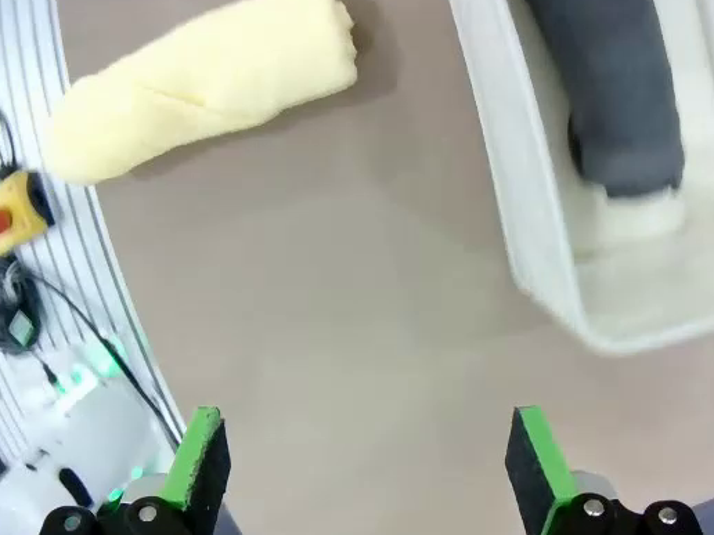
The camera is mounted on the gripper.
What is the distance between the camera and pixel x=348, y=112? roughly 355 mm
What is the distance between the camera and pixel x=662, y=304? roughly 264 mm
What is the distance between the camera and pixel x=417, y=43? roughly 336 mm
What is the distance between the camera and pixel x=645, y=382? roughly 383 mm
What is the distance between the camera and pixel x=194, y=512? roughly 99 mm
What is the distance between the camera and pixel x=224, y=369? roughly 420 mm
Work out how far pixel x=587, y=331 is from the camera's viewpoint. roughly 247 mm
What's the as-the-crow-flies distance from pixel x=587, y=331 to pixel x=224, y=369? roughly 299 mm
